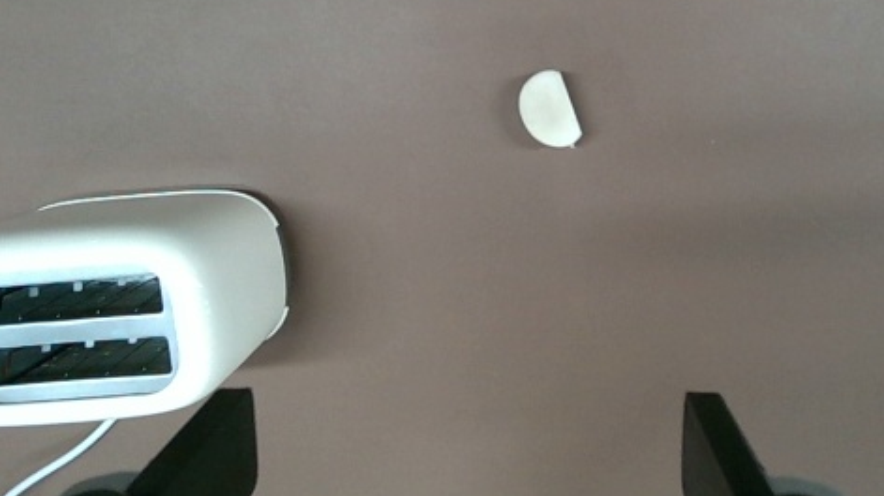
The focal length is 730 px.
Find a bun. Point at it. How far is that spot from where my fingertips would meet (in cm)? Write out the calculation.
Where the fingertips would meet: pixel (468, 435), depth: about 16.4 cm
Bun: pixel (547, 111), depth: about 58.4 cm
Ahead = object depth - fingertip depth = 58.4 - 16.4 = 42.0 cm
Right of the fingertips: about 3.6 cm
Down from the fingertips: about -10.1 cm
Total distance = sqrt(ahead^2 + right^2 + down^2) = sqrt(42.0^2 + 3.6^2 + (-10.1)^2) = 43.3 cm
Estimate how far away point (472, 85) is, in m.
0.61
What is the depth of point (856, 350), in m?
0.64
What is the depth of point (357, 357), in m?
0.64
